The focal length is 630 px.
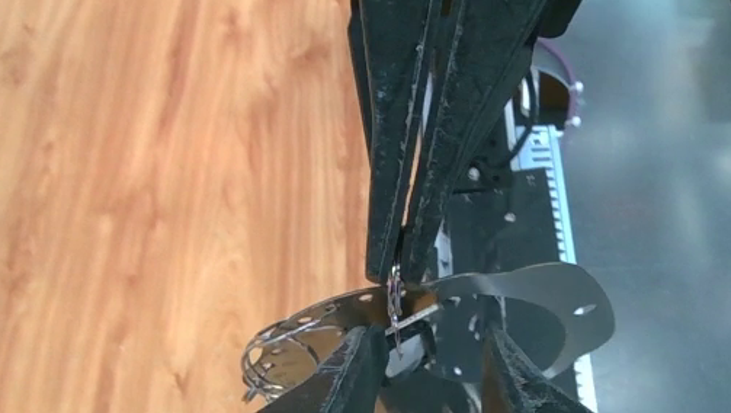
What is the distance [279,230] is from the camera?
0.583 meters

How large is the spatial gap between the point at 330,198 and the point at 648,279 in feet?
0.967

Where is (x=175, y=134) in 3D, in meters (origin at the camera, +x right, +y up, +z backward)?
(-0.185, 0.069, -0.652)

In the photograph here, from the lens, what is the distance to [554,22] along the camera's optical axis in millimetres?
175

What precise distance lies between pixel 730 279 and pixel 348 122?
15.07 inches

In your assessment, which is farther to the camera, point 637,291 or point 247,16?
point 247,16

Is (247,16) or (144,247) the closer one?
(144,247)

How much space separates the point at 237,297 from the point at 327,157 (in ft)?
0.524

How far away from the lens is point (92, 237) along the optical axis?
0.600 meters

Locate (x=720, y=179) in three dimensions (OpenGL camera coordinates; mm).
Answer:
(332, 26, -560)

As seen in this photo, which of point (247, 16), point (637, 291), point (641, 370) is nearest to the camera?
point (641, 370)

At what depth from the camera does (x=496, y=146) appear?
1.959 feet

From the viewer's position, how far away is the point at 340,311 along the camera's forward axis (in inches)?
6.67

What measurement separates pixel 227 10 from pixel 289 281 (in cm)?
34.1

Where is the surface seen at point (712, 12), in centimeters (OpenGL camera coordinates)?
(37.7, 21.1, -66.4)

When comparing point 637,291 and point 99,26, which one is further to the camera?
point 99,26

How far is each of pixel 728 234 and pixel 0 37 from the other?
77.7 cm

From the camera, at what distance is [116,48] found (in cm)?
71.8

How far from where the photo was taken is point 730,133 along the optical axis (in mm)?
584

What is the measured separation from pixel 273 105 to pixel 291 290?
205 millimetres

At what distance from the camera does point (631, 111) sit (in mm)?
610

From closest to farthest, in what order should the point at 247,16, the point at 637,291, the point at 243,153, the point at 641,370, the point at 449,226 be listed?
1. the point at 641,370
2. the point at 637,291
3. the point at 449,226
4. the point at 243,153
5. the point at 247,16

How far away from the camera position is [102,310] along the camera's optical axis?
22.11 inches
